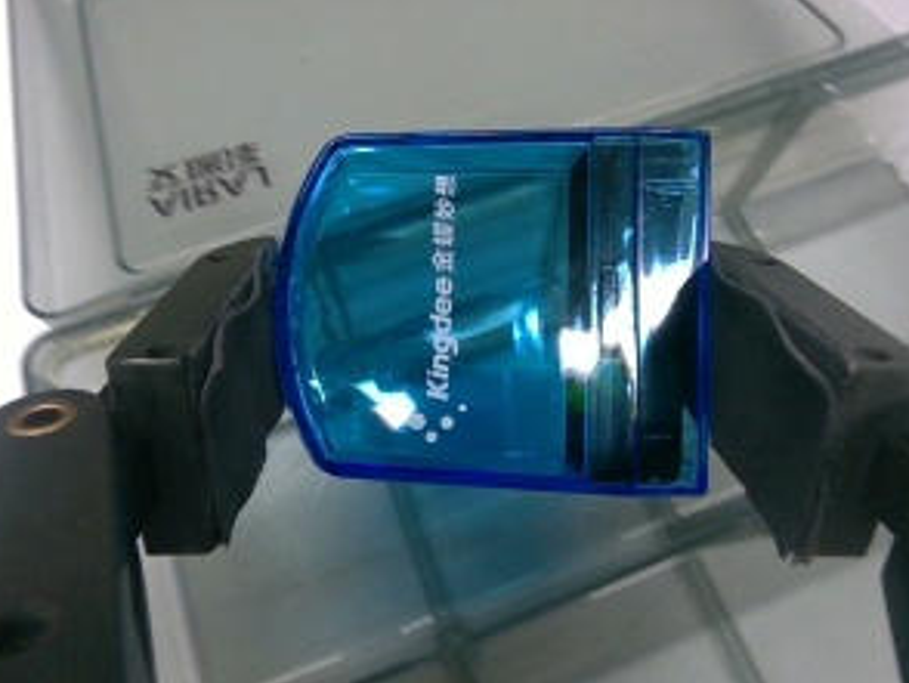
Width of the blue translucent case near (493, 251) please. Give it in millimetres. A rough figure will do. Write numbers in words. Fifty-five millimetres
